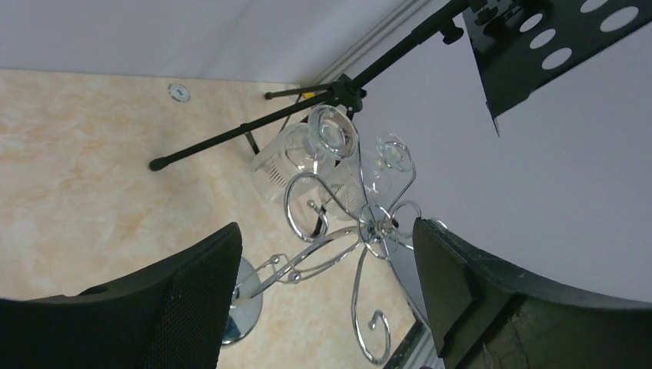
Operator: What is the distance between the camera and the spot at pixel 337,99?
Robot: It's roughly 50.9 centimeters from the lens.
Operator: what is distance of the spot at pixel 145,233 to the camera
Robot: Its depth is about 47.7 centimeters.
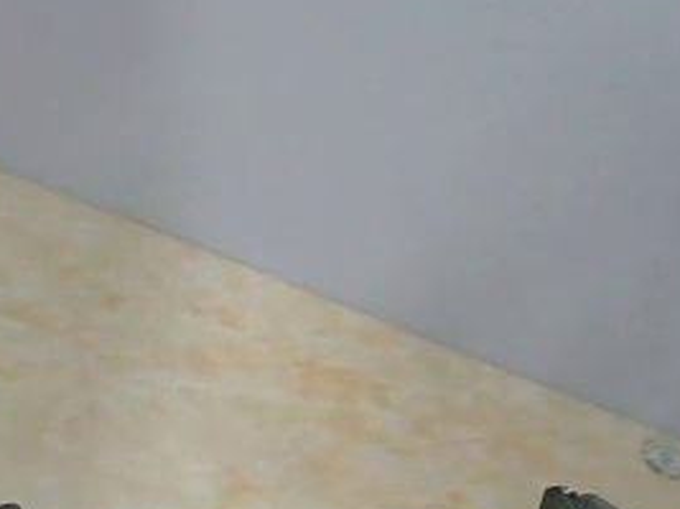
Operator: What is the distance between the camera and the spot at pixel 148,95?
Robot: It's roughly 76.6 centimeters from the lens.
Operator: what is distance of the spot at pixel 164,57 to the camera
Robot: Its depth is about 74.7 centimeters.
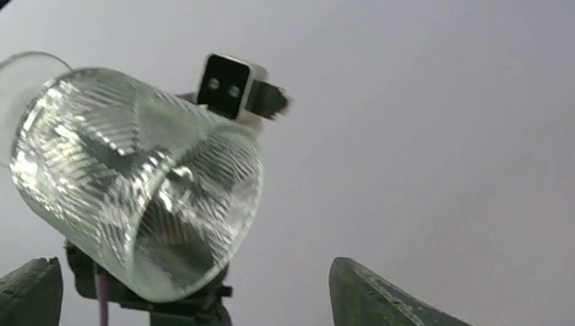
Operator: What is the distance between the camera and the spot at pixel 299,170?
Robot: It's roughly 76.3 centimeters from the lens.
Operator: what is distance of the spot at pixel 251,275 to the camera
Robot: Its depth is about 74.9 centimeters.
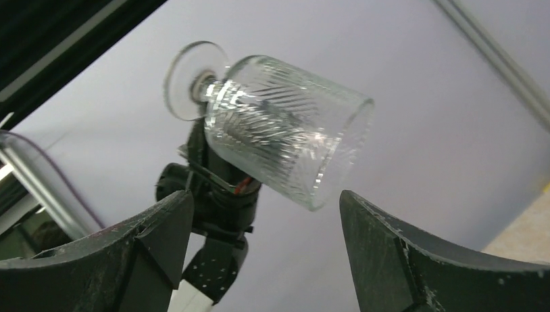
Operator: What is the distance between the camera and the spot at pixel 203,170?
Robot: It's roughly 26.7 centimeters from the lens.
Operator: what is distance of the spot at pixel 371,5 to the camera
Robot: Its depth is about 71.2 centimeters.
